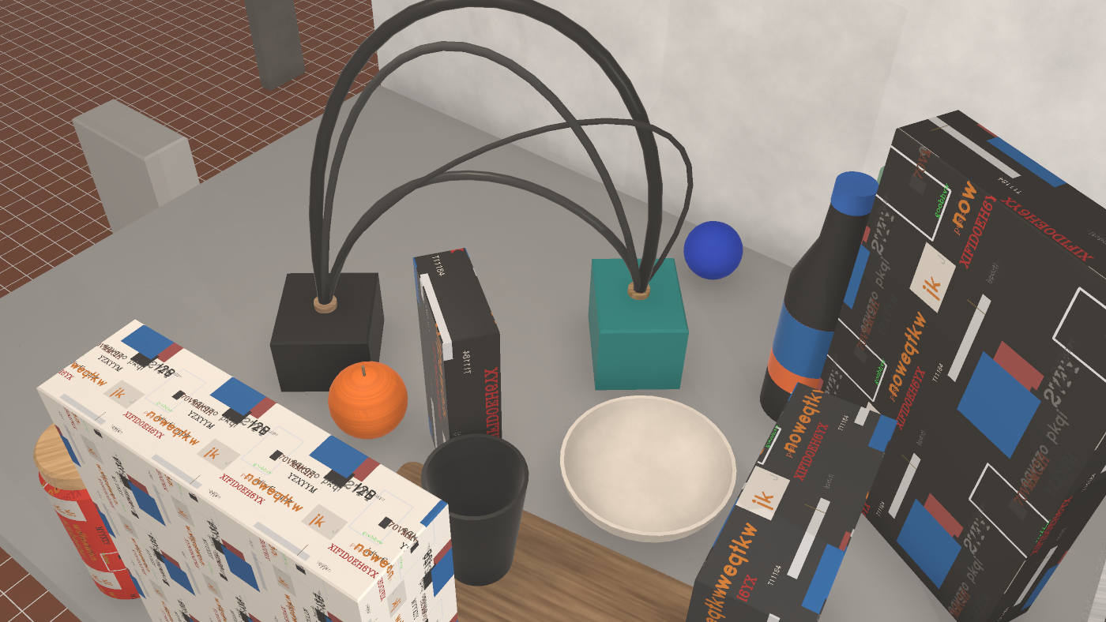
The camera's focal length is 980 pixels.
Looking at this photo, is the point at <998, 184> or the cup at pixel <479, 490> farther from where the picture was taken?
cup at pixel <479, 490>

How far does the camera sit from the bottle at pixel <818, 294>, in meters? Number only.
0.731

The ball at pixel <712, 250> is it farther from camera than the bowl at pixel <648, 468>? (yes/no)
yes

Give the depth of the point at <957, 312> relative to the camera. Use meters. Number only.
0.606

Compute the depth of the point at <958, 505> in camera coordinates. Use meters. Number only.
0.659

